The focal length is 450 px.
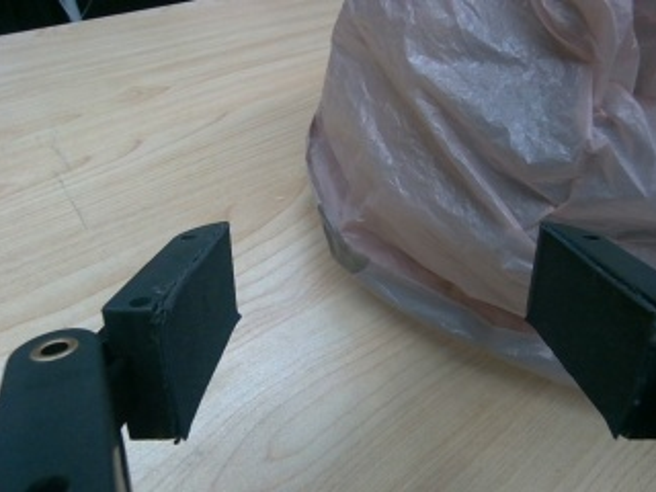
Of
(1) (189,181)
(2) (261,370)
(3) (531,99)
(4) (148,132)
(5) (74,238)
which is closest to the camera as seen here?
(3) (531,99)

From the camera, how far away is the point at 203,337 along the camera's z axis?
0.089 metres

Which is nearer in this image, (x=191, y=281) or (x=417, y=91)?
(x=191, y=281)

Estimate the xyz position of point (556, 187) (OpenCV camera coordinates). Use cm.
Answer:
(8.0, -2.0, 15.1)

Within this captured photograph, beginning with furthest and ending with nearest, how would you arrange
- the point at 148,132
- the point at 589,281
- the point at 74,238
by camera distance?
the point at 148,132 → the point at 74,238 → the point at 589,281

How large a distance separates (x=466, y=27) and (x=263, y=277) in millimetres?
138

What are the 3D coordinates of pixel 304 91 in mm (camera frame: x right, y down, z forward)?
(-18, -122, 351)

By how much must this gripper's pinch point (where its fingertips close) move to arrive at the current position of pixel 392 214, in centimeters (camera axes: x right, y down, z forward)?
(1.1, -2.0, 6.5)

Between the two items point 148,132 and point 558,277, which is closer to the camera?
point 558,277

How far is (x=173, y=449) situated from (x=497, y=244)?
0.137m

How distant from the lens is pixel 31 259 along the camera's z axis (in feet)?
0.733

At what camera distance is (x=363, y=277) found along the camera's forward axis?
0.198 metres

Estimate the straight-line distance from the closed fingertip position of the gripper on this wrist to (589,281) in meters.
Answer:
0.047

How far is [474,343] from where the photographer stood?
0.597ft

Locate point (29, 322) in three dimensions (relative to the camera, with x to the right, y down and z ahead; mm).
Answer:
(-129, 33, 198)

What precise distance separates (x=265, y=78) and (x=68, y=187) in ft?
0.575

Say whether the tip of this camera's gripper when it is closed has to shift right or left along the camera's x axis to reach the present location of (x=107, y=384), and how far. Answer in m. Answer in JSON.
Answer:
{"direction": "left", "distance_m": 0.046}

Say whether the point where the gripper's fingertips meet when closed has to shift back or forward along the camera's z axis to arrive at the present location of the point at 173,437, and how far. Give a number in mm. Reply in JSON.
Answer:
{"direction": "back", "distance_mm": 36}

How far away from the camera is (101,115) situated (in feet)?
1.046

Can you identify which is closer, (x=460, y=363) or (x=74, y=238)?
(x=460, y=363)

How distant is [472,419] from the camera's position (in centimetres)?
17.0

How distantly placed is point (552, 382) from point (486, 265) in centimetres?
6.6

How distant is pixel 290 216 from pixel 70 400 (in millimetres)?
192

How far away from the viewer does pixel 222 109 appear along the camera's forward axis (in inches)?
12.89

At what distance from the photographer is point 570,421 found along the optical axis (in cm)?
17.0

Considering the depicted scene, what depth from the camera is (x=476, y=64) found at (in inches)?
6.24

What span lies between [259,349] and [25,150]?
0.214 meters
